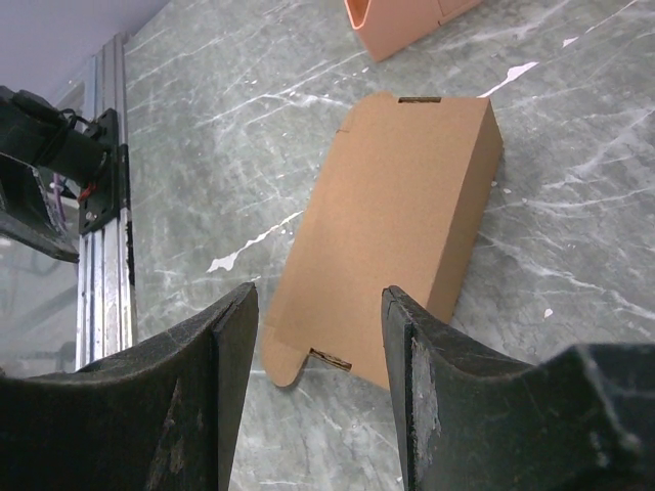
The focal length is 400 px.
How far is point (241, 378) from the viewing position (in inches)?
4.90

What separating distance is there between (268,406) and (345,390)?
0.067 m

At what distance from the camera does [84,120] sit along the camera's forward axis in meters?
0.590

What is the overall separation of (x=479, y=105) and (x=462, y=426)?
0.714ft

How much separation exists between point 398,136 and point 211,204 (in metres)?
0.232

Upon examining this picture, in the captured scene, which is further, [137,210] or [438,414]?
[137,210]

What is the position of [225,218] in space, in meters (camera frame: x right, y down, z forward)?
(-0.109, -0.024, 0.400)

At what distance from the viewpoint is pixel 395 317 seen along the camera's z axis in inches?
4.89

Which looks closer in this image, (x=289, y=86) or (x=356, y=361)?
(x=356, y=361)

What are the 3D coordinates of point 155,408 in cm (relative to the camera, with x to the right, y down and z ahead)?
(-3.1, 2.9, 6.9)

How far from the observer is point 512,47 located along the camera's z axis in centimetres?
30.4

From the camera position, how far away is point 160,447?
0.071 meters

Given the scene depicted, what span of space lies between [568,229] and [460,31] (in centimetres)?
19.5

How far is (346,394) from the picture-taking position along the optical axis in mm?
278

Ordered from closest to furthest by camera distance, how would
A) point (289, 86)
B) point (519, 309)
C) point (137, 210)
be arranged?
point (519, 309)
point (289, 86)
point (137, 210)

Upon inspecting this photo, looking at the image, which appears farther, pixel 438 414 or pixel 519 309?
pixel 519 309

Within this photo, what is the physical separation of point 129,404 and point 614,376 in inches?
2.50

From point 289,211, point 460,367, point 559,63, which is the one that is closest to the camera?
point 460,367

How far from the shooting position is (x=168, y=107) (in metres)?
0.528

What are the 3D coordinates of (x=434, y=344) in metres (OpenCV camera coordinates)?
(0.022, 0.022, 0.087)

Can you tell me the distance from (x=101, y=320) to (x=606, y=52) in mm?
524

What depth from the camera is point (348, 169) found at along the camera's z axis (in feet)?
0.904

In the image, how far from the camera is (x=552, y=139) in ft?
0.874
